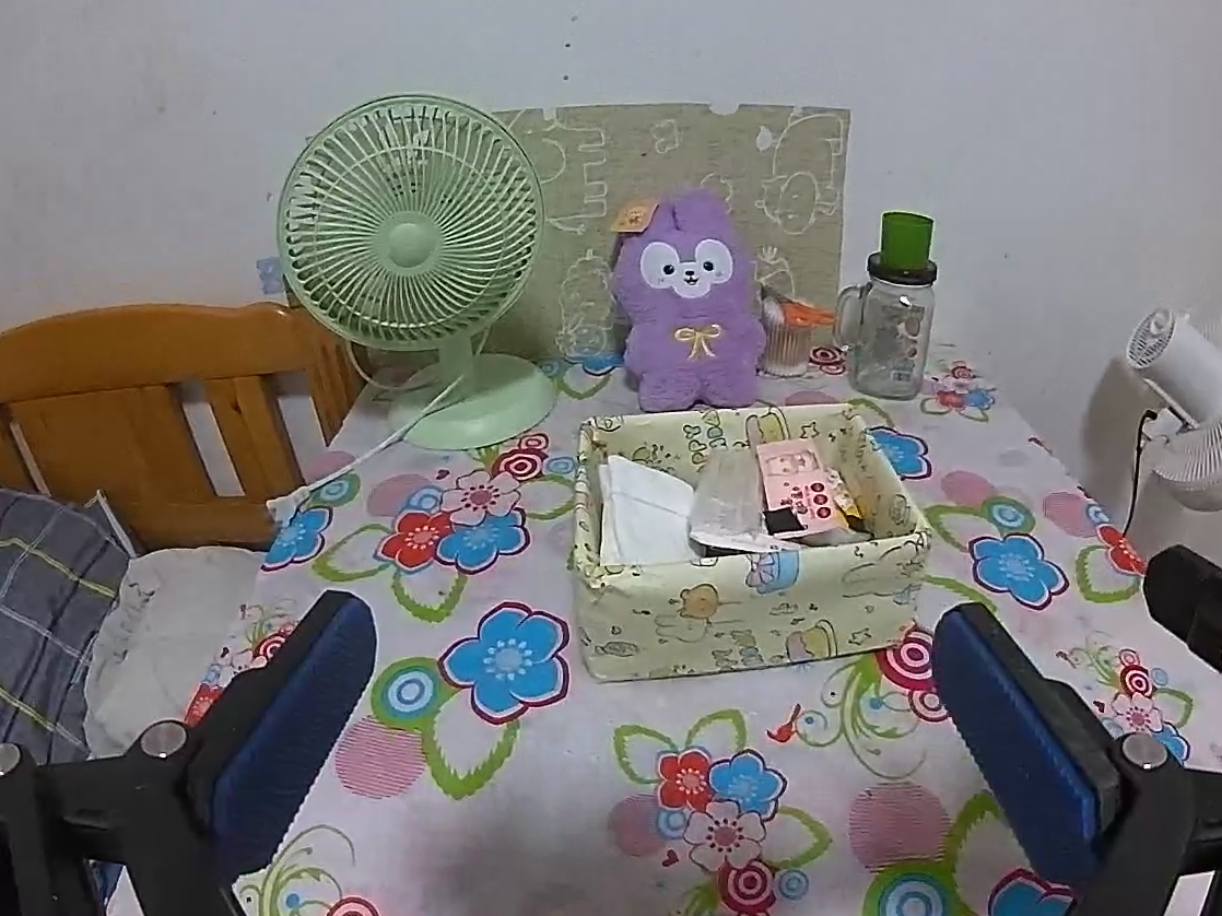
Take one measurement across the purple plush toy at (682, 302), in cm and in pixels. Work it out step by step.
Actual size ≈ 13.0 cm
Edges: (626, 312), (753, 291)
Size in the image = √((753 - 626)² + (312 - 291)²) = 129 px
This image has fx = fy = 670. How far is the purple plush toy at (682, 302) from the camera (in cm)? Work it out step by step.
Depth = focal length · actual size / size in the image = 670 · 13.0 / 129 = 67.5 cm
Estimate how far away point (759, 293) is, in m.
0.754
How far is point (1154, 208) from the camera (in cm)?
72.0
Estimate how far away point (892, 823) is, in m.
0.288
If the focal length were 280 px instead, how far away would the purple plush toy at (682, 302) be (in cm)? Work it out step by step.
Depth = focal length · actual size / size in the image = 280 · 13.0 / 129 = 28.2 cm
